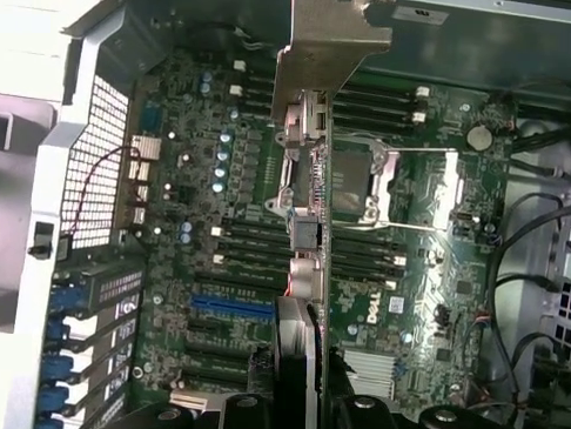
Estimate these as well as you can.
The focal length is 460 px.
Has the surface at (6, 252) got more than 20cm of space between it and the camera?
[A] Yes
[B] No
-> A
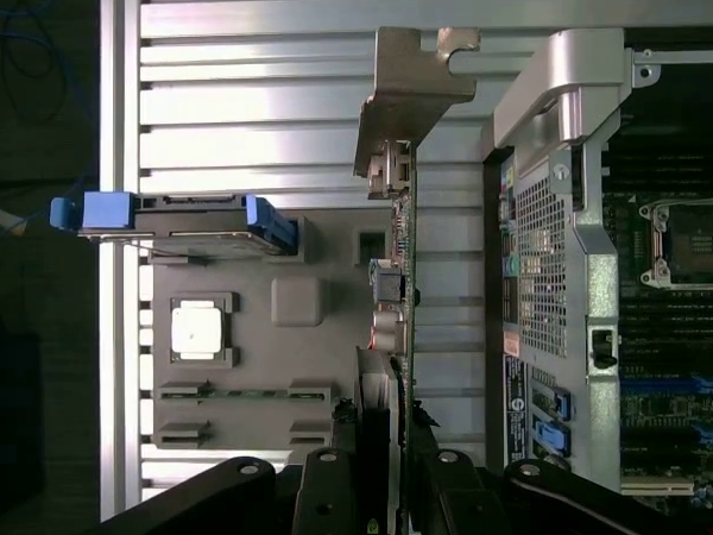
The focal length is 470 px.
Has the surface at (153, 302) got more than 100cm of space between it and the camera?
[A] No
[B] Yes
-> A
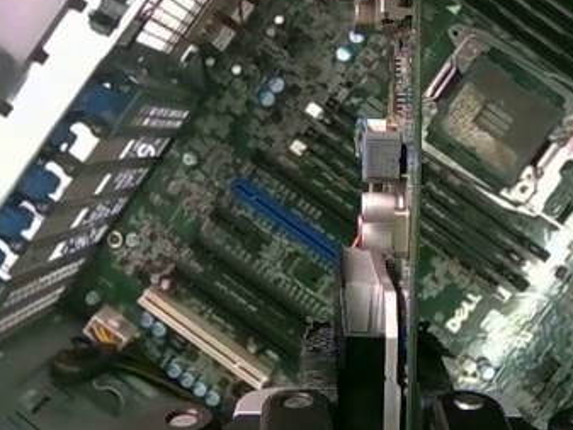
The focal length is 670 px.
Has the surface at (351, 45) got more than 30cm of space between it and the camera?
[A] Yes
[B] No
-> A
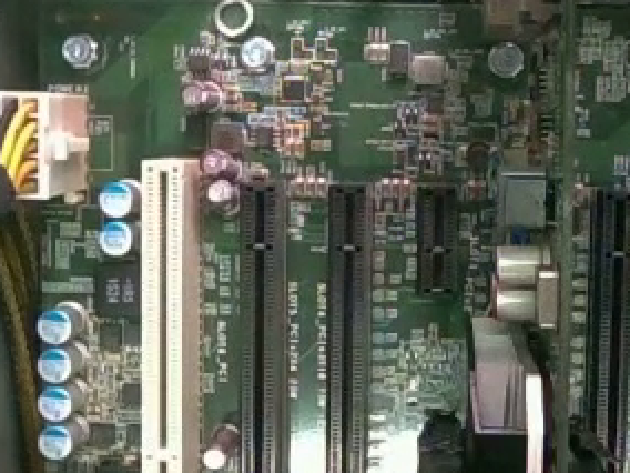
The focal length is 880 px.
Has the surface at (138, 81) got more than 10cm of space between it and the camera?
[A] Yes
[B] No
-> A
